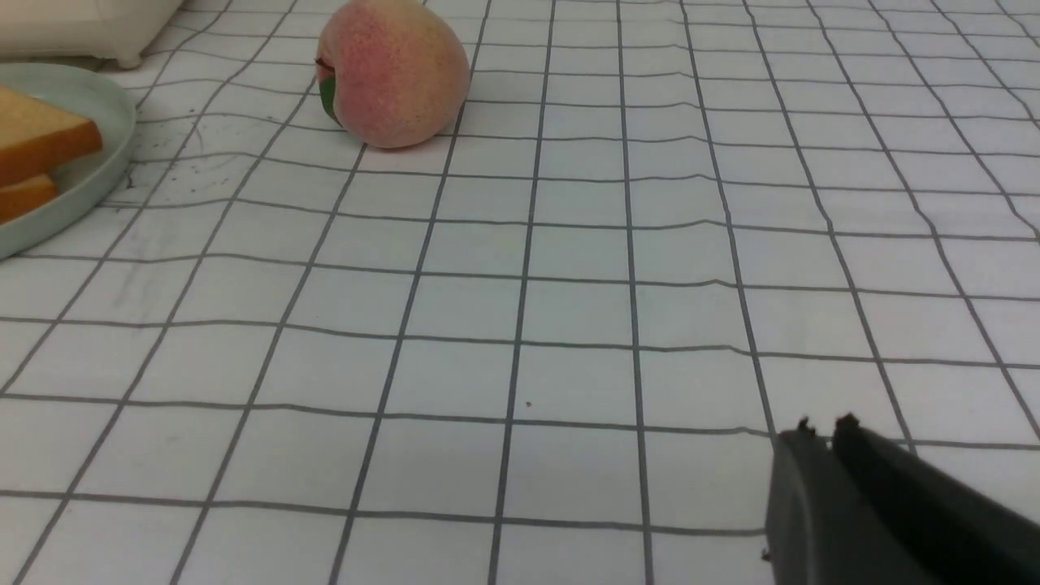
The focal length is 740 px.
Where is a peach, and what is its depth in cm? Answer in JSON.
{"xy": [394, 77], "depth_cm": 36.2}
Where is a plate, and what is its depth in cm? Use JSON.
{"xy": [118, 163], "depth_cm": 37.3}
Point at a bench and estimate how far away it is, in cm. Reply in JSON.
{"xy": [585, 317], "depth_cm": 31.0}
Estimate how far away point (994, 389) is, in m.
0.28
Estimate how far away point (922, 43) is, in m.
0.51
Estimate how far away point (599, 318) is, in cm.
30.9
